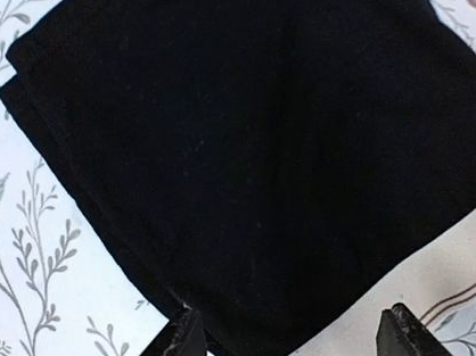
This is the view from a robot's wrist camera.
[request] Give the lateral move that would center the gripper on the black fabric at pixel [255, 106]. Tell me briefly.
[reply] Approximately 1.3 centimeters left.
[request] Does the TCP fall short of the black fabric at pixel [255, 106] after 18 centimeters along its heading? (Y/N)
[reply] N
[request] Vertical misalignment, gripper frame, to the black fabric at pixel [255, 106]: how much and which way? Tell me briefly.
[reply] Just 2.9 centimeters up.
